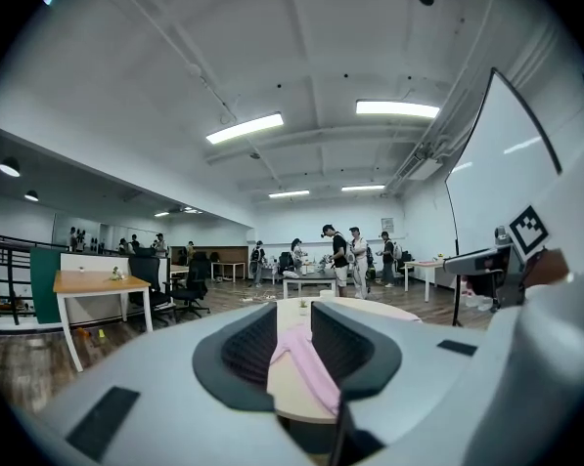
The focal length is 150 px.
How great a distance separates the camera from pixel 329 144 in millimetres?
2755

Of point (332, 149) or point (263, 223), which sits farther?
point (263, 223)

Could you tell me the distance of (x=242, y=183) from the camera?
466.1 centimetres

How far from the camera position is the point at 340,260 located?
2594 millimetres

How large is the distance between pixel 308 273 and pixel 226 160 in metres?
3.210

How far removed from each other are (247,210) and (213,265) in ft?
9.345

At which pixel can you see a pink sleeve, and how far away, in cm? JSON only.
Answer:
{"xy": [311, 365], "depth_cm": 37.2}

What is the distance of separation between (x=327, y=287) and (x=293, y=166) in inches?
149.31

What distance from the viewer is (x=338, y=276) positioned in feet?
8.452

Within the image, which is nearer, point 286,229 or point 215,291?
point 215,291

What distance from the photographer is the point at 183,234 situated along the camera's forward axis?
19.139 ft

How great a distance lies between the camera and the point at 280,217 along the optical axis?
18.443 ft

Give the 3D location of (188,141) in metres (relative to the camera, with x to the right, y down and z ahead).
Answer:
(-2.333, -2.059, 2.575)

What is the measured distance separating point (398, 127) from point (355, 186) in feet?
6.020

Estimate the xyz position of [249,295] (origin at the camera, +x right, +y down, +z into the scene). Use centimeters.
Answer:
(-108.3, 161.9, 356.7)

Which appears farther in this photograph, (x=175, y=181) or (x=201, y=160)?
(x=201, y=160)

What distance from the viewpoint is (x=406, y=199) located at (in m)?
4.278

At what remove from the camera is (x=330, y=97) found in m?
1.869
